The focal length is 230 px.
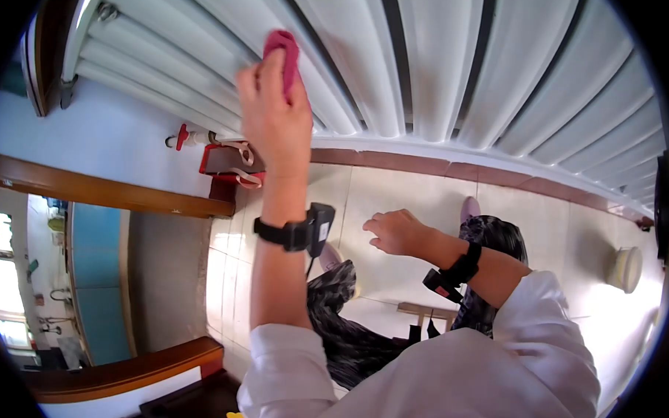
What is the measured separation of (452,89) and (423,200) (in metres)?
0.595

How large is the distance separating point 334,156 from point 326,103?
524 mm

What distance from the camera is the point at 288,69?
0.595 feet

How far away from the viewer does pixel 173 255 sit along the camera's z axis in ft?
4.094

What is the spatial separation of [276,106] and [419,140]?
0.983ft

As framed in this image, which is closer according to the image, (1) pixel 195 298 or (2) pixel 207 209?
(2) pixel 207 209

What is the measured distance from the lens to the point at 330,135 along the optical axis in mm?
454

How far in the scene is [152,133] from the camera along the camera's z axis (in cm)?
62.5

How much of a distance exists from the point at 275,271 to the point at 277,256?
0.062 feet

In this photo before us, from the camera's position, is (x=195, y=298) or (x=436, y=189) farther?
(x=195, y=298)

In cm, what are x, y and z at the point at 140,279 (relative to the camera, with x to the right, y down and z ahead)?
(-179.7, 66.5, 146.9)

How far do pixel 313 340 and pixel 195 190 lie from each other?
0.873 metres

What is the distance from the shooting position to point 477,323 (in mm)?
329

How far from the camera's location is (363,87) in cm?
26.8

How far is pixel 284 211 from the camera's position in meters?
0.243

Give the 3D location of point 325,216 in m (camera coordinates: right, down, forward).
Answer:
(-0.011, 0.010, 0.291)

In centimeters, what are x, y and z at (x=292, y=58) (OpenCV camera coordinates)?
(-3.9, -14.4, 18.0)

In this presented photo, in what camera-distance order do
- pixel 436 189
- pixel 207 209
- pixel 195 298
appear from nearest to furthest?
pixel 436 189 < pixel 207 209 < pixel 195 298

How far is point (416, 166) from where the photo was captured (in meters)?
0.750

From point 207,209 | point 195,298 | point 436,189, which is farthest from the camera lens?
point 195,298

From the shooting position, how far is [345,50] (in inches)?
7.78

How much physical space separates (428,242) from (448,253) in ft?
0.114
